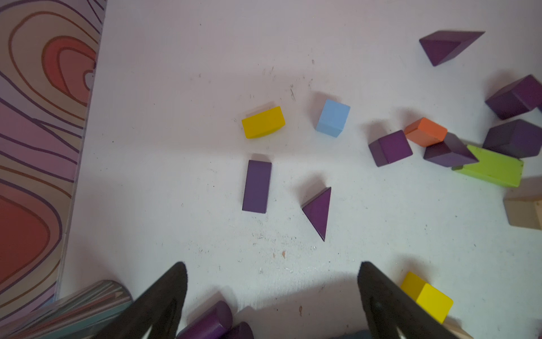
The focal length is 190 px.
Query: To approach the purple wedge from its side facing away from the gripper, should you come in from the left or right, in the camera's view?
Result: Right.
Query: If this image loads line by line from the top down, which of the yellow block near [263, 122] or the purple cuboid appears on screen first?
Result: The yellow block.
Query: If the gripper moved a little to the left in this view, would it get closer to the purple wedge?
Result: No.
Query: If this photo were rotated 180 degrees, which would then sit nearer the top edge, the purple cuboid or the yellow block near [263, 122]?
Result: The purple cuboid.
